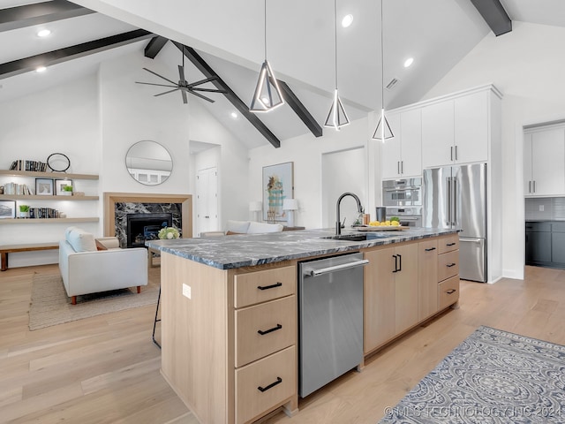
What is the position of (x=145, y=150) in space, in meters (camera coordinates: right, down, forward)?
(-3.01, -1.34, 6.61)

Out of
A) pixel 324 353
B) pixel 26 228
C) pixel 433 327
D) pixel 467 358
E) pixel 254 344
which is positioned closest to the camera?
pixel 254 344

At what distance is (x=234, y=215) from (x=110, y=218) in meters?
3.23

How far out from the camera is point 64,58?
15.6ft

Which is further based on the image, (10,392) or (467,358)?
(467,358)

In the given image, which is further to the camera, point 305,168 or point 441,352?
point 305,168

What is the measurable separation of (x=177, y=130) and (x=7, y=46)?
11.3 feet

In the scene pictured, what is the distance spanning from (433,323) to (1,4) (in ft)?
17.2

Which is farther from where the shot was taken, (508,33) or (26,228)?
(26,228)

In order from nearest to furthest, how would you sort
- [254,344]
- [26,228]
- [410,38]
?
[254,344], [410,38], [26,228]

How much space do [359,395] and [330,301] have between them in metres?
0.58

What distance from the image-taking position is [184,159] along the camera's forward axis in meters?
7.23

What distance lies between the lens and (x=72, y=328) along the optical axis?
280 centimetres

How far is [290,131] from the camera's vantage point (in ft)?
24.2

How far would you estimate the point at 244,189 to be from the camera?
8.83 m

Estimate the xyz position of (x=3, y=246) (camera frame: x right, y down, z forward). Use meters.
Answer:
(-5.08, 0.64, 5.50)

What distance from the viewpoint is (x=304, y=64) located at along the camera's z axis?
3941mm

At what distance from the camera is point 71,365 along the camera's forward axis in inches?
83.9

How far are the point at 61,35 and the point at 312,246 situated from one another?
496cm

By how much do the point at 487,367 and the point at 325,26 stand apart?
12.5 feet

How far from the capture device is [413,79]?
4988mm

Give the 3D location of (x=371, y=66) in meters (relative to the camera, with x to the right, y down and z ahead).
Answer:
(1.32, -2.17, 4.51)

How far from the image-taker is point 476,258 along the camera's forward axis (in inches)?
173
